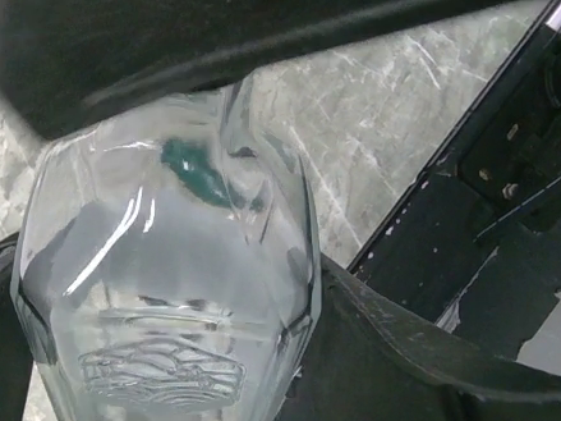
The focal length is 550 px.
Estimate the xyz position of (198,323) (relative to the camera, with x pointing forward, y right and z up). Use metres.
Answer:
(0.117, -0.018, -0.024)

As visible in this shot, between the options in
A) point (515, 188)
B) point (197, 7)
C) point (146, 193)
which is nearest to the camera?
point (197, 7)

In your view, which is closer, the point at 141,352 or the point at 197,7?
the point at 197,7

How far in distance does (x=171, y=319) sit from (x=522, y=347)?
32.6cm

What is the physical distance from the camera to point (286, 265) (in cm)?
11.9

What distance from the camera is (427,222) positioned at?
0.38 metres

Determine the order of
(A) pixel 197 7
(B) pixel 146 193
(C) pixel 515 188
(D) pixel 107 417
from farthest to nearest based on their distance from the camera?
(C) pixel 515 188 > (D) pixel 107 417 > (B) pixel 146 193 > (A) pixel 197 7

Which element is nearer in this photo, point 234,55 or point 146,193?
point 234,55

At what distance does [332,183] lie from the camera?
376mm

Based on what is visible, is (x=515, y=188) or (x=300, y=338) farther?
(x=515, y=188)

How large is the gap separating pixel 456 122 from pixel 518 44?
0.07 metres

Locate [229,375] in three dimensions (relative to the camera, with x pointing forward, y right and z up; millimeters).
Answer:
(127, -12, -38)

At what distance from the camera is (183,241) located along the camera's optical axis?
11.1 centimetres

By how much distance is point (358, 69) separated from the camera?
0.38 m

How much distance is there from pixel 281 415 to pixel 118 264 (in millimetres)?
288

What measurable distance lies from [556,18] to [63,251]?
1.273 feet

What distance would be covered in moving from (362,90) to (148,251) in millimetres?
296

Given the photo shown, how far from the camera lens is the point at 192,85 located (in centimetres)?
6.8

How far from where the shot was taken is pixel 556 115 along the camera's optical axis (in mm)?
380

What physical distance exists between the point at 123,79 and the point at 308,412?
338mm

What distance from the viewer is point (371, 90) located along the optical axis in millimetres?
381

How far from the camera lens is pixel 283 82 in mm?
375

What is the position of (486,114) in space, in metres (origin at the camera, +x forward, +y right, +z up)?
(0.384, 0.133, 0.063)
